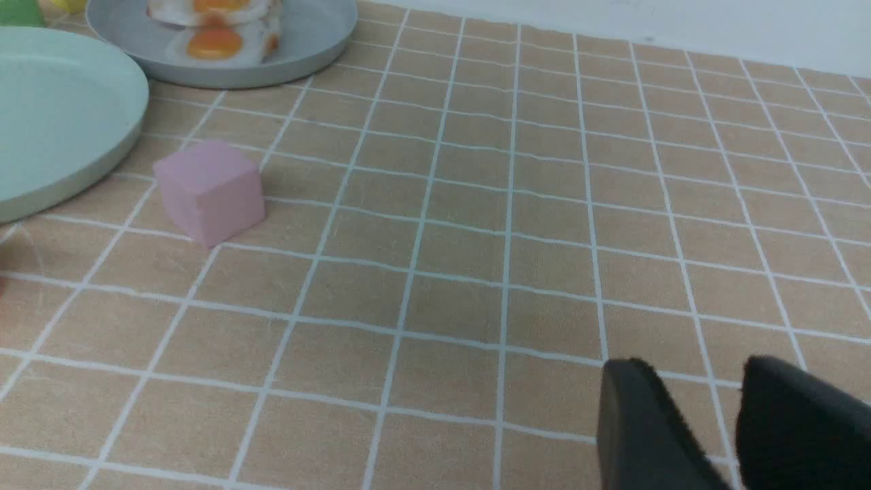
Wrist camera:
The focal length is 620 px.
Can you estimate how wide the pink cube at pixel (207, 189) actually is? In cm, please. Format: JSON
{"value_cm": 5.2}

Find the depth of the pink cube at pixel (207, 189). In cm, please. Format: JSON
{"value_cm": 28.4}

